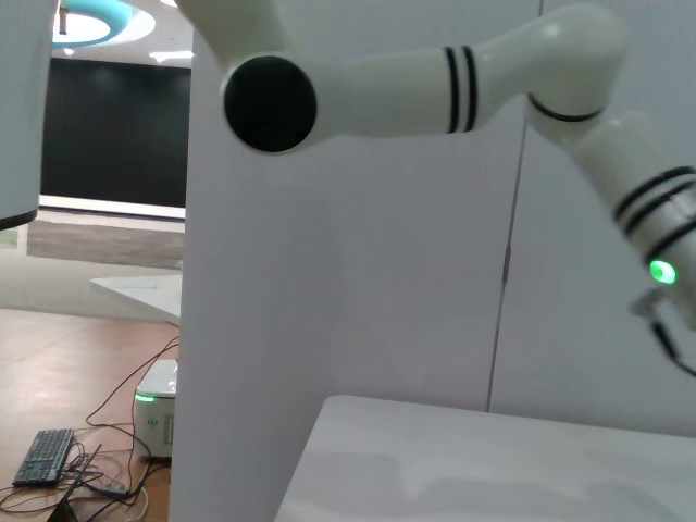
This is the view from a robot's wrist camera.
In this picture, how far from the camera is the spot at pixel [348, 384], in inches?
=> roughly 31.3 in
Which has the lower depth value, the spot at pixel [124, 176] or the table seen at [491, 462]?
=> the table seen at [491, 462]
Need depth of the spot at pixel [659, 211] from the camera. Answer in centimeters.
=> roughly 47.0 cm
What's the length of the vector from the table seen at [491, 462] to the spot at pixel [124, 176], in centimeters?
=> roughly 409.3 cm
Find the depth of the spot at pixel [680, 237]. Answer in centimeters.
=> roughly 46.1 cm
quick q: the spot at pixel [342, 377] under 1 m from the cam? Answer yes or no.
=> yes
